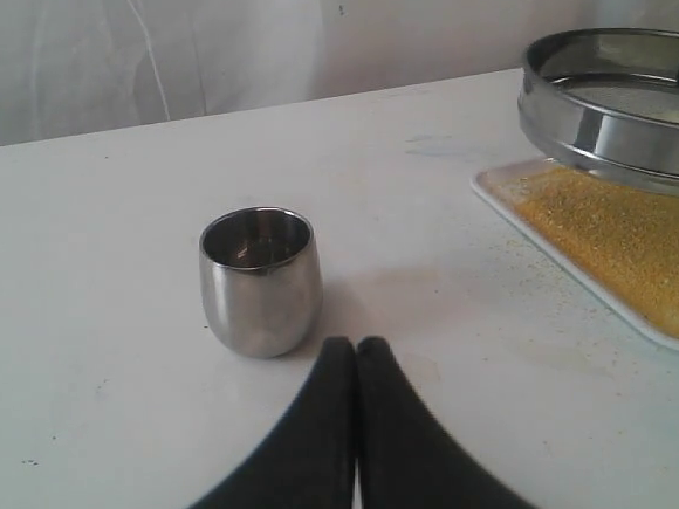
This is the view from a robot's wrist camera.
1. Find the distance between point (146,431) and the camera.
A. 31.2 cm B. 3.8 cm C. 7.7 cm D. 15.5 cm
A
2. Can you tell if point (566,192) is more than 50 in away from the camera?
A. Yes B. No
B
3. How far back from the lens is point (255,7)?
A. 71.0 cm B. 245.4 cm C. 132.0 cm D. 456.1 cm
A
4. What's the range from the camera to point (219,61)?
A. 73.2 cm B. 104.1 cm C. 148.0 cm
A
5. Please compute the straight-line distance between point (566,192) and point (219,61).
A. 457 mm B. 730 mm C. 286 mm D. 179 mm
A
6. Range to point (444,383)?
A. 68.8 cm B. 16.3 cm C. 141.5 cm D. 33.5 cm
D
